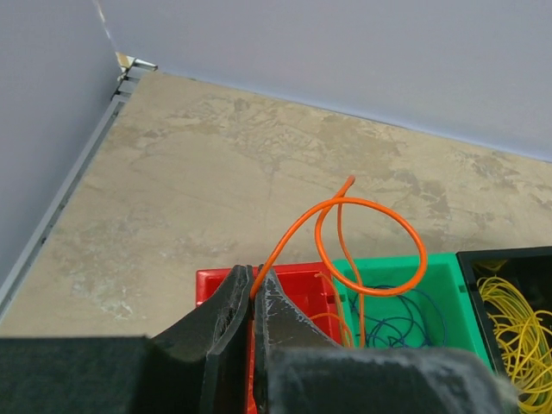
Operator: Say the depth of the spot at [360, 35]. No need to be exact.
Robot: 0.43 m.
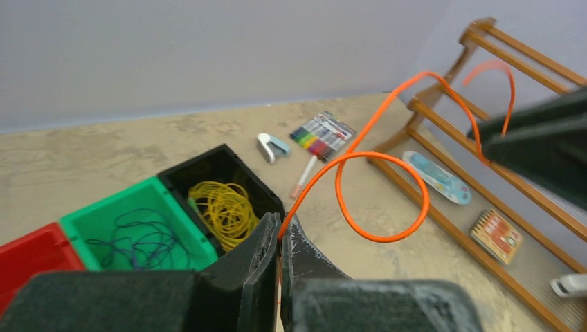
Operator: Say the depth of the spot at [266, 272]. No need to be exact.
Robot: 0.08 m.
